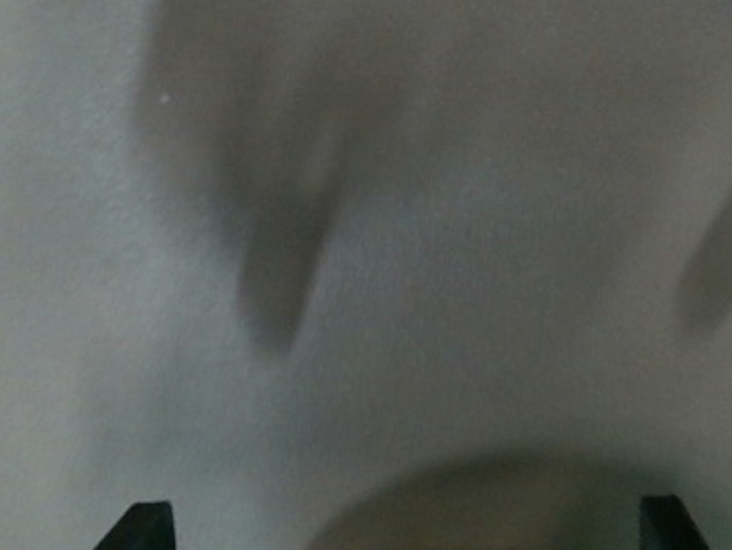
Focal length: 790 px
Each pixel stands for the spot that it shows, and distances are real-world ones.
(1) need distance point (153, 355) to point (578, 56)
Solution: 4 inches
(2) Measure point (315, 420) to point (72, 390), straight line.
Solution: 2 inches
(3) Give me the range from the camera to point (578, 56).
Solution: 5 inches
(4) If I'm looking through this camera, how far away is point (72, 390)?
Solution: 8 inches
